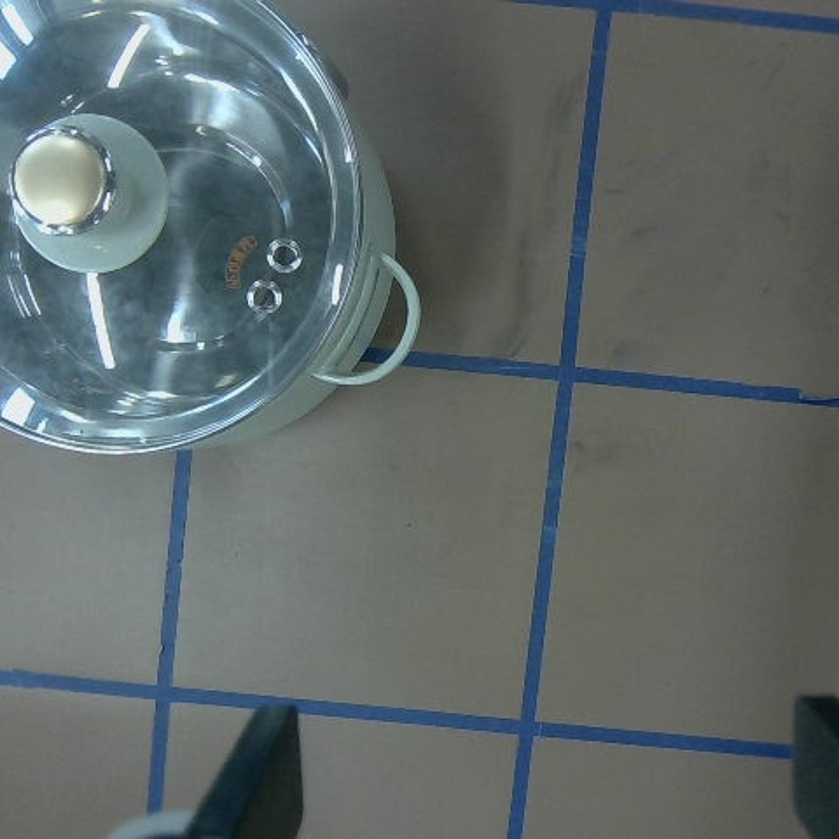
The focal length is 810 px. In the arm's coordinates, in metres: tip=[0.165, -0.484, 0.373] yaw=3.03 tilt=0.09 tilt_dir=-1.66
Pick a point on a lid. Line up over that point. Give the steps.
Lid: pixel (177, 341)
Spot straight below the gripper: (502, 505)
Gap right in the picture ≈ -0.174 m
Gap up in the picture ≈ 0.103 m
Picture right, in the arm's axes = (cos(yaw), sin(yaw)) = (cos(3.03), sin(3.03)) = (-0.994, 0.111)
Picture up, in the arm's axes = (-sin(yaw), cos(yaw)) = (-0.111, -0.994)
Move = gap right × picture right + gap up × picture up = -0.174 × (-0.994, 0.111) + 0.103 × (-0.111, -0.994) = (0.162, -0.122) m
New position = tip + move = (0.165, -0.484) + (0.162, -0.122) = (0.327, -0.606) m
Distance to move = √(0.162² + (-0.122)²) = 0.203 m
Lined up to begin with (within 0.02 m)? 0.203 ≥ 0.02, so no
